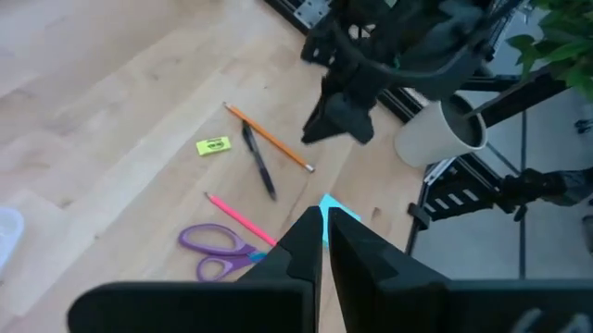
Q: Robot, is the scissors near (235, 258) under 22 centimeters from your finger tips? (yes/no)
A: No
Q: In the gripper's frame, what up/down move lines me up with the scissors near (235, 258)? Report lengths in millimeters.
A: The up/down move of the end effector in its own frame that lines it up with the scissors near (235, 258) is 193 millimeters down.
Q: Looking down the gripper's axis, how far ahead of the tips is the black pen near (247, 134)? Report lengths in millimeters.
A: I'd say 378 millimeters.
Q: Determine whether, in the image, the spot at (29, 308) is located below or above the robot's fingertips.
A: The spot at (29, 308) appears below the robot's fingertips in the image.
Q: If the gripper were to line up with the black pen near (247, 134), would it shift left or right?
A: Left, no doubt.
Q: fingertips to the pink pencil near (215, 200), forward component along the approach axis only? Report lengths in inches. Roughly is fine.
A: Still 11 inches.
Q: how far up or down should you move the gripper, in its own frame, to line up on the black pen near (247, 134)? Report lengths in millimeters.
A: The up/down move of the end effector in its own frame that lines it up with the black pen near (247, 134) is 57 millimeters down.
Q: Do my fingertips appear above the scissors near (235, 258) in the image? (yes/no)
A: Yes.
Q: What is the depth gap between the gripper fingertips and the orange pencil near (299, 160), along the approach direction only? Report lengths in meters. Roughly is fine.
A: 0.39 meters.
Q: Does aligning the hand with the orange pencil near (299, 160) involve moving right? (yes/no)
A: No
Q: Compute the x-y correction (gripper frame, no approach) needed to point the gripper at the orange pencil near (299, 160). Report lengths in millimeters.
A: Go 10 millimeters left and 106 millimeters down.
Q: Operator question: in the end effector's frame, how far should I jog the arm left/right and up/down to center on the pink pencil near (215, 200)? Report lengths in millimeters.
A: It's 128 millimeters left and 129 millimeters down in the gripper's frame.
